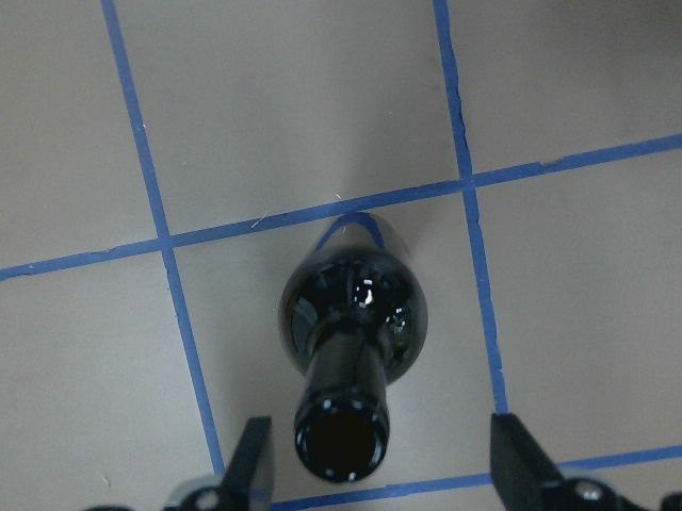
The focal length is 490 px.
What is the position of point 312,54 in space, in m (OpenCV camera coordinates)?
(-0.026, -0.147, 0.365)

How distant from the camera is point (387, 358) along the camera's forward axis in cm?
19.1

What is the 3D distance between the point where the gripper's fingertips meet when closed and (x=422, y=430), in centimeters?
26.2

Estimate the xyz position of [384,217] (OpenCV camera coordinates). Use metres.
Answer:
(0.028, -0.027, 0.379)

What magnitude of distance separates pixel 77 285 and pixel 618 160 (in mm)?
435

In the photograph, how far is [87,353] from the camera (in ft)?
1.365

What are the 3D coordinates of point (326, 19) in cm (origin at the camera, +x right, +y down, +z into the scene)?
(-1.5, -17.1, 36.0)

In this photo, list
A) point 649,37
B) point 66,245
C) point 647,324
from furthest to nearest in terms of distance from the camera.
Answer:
point 66,245
point 647,324
point 649,37

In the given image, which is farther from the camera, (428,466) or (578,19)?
(428,466)

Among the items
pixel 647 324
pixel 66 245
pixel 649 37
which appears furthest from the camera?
pixel 66 245

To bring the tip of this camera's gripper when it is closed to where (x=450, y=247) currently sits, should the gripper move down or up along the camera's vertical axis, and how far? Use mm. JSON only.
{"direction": "up", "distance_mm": 64}

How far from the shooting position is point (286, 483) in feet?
1.376

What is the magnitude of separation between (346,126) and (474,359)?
207 millimetres

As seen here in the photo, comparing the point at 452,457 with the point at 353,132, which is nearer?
the point at 353,132

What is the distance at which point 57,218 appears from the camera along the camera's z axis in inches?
15.75

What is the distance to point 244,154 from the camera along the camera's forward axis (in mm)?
380

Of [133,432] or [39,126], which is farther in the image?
[133,432]

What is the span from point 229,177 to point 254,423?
268 millimetres

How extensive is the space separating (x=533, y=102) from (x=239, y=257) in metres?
0.251

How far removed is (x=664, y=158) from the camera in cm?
35.6

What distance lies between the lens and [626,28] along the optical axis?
1.133ft

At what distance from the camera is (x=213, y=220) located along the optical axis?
39.0 centimetres

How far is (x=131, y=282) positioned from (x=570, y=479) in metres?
0.370

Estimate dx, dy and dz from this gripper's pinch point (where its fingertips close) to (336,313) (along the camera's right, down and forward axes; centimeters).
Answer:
(-1.5, -3.6, 3.8)

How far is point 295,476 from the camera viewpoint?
1.370 feet

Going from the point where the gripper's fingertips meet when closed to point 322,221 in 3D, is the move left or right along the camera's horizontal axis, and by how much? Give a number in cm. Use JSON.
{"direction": "left", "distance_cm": 3.0}

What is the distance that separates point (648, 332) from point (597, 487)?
0.321 m
